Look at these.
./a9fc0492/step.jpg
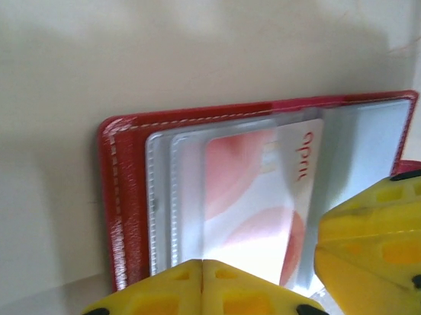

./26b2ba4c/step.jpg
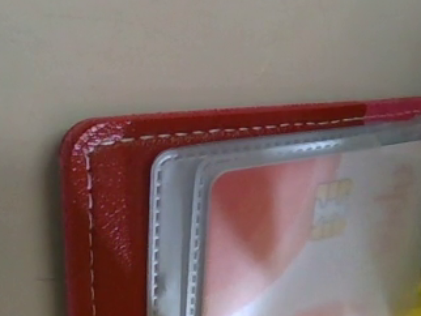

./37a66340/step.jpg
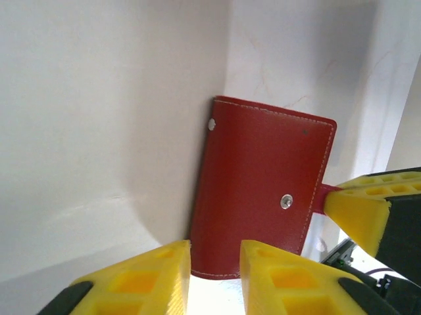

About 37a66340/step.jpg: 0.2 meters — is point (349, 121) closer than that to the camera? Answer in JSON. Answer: {"value": false}
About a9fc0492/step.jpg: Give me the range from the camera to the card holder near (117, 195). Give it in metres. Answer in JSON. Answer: {"value_m": 0.079}
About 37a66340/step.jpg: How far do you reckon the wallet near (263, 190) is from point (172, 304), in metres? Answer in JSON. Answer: {"value_m": 0.092}
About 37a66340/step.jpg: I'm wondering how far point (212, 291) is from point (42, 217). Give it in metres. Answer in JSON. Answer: {"value_m": 0.141}
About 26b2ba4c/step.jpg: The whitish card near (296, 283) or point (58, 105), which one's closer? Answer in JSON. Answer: {"value": "point (58, 105)"}
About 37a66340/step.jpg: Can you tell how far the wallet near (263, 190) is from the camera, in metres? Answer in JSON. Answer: {"value_m": 0.148}
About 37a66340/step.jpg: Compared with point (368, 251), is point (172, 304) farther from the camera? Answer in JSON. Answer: {"value": false}
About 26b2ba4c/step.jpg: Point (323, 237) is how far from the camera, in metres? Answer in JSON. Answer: {"value_m": 0.097}
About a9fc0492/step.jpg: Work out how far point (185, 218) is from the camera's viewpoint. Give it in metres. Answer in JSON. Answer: {"value_m": 0.091}
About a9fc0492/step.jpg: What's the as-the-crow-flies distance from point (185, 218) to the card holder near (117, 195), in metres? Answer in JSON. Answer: {"value_m": 0.023}
